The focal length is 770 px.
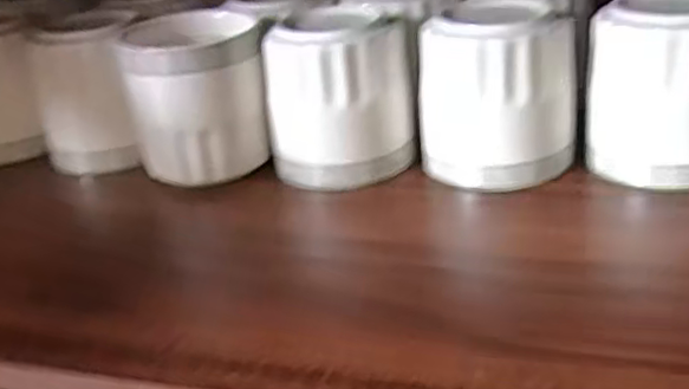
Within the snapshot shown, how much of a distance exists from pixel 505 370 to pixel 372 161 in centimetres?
13.8

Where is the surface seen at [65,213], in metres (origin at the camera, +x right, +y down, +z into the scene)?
(-0.134, 0.009, 0.371)

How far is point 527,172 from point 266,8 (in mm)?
153

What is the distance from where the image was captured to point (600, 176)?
0.322 meters

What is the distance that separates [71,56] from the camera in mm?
362

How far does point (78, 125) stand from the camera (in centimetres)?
37.7

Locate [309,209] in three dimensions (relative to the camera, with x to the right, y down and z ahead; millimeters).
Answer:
(-16, 7, 353)

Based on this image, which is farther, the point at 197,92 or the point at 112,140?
the point at 112,140

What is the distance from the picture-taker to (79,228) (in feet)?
1.176

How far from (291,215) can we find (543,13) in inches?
5.55

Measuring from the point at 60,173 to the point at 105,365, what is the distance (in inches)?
6.98

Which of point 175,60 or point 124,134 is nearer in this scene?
point 175,60

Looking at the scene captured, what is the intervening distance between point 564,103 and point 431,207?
72mm

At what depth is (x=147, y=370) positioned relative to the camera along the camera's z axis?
240mm

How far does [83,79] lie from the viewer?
364mm

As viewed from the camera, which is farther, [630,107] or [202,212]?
[202,212]

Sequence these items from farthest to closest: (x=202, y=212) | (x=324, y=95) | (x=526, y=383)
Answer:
1. (x=202, y=212)
2. (x=324, y=95)
3. (x=526, y=383)

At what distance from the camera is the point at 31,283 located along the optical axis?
1.003ft

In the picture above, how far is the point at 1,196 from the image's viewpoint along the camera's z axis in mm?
383

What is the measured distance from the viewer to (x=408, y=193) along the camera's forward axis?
346mm

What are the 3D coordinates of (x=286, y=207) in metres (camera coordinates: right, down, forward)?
(-0.027, 0.006, 0.355)

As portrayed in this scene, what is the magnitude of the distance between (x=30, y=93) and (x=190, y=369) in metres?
0.206

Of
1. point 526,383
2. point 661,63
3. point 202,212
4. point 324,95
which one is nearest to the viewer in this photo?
point 526,383
